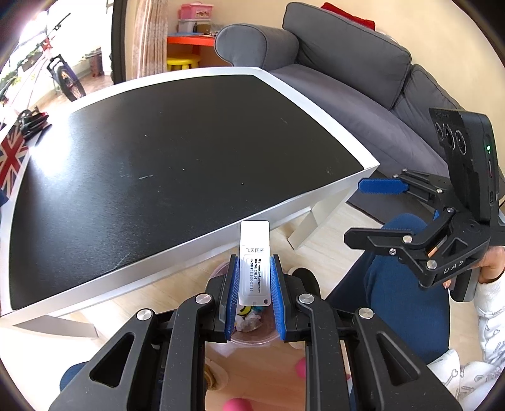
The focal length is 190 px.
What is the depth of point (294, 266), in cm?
67.8
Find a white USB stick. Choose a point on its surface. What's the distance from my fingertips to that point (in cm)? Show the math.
Where the fingertips would meet: pixel (254, 265), depth ≈ 13.1 cm
White USB stick: pixel (255, 233), depth ≈ 12.8 cm
Forward = object depth - fingertip depth = 12.8 - 13.1 = -0.3 cm
Right of the fingertips ≈ 0.0 cm
Down from the fingertips ≈ -2.2 cm
Straight-line distance = sqrt(forward^2 + right^2 + down^2) = sqrt((-0.3)^2 + 0.0^2 + (-2.2)^2) = 2.2 cm
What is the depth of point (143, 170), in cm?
21.9
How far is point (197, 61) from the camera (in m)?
1.07
